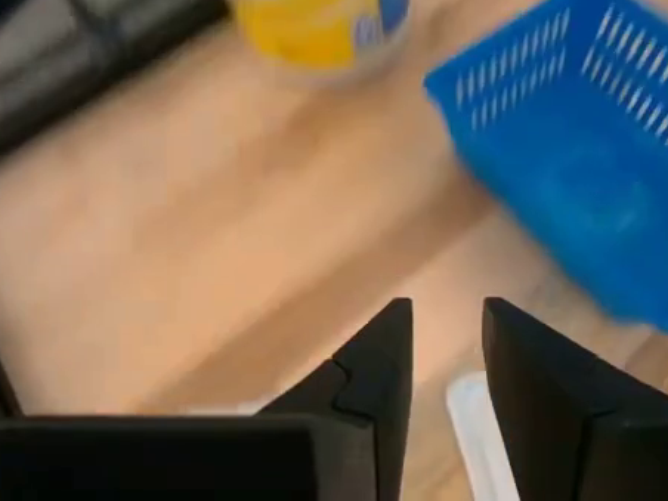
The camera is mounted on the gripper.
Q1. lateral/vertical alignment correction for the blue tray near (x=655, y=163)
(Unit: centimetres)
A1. Right by 12.0 cm; up by 0.8 cm

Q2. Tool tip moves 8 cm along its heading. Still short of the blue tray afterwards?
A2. Yes

